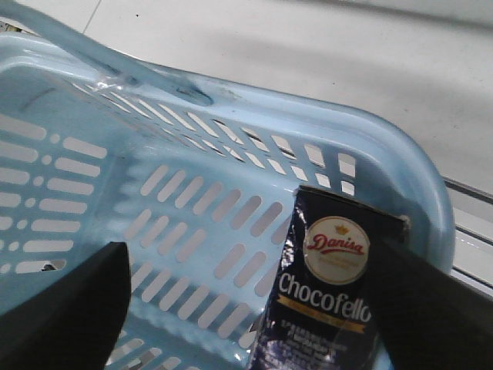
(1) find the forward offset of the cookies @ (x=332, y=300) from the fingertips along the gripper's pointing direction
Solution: Around 2.7 cm to go.
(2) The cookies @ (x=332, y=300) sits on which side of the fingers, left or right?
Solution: Pretty sure it's right.
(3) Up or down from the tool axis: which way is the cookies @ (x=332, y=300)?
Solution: It's down.
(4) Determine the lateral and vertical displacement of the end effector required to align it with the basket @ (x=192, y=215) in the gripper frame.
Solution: The gripper should go 4.7 cm to the left and 9.3 cm down.
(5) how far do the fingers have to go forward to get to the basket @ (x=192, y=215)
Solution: 21.5 cm forward.
